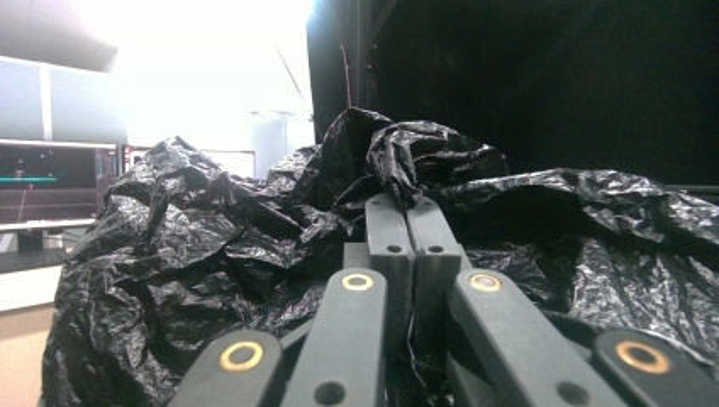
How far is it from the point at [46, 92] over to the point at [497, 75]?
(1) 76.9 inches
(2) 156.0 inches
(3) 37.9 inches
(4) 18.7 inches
(1)
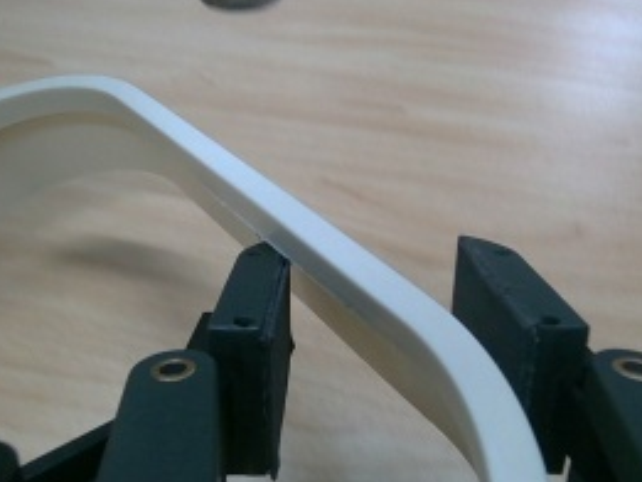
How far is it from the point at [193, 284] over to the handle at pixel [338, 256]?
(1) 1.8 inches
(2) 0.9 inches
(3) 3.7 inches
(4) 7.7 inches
(3)
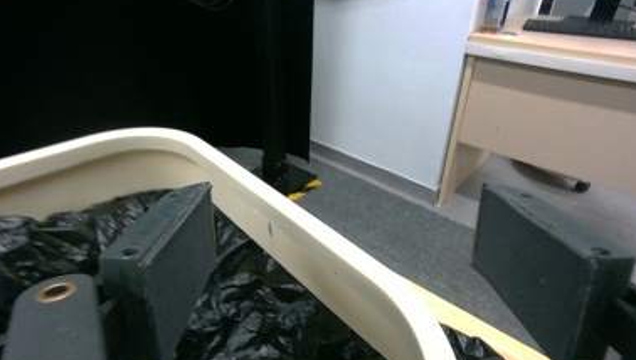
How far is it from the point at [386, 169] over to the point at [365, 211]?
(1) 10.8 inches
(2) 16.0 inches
(1)
